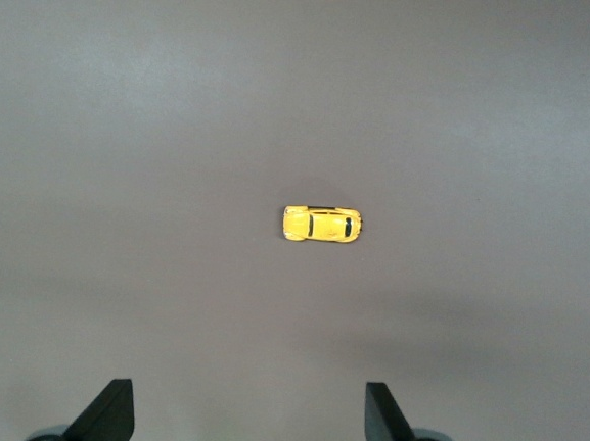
### What's the horizontal offset of the car from the tool tip in this view (millimeters)?
72 millimetres right.

### What is the forward (approach-axis) distance from the jaw tips to the car (millimeters)?
Around 368 millimetres.

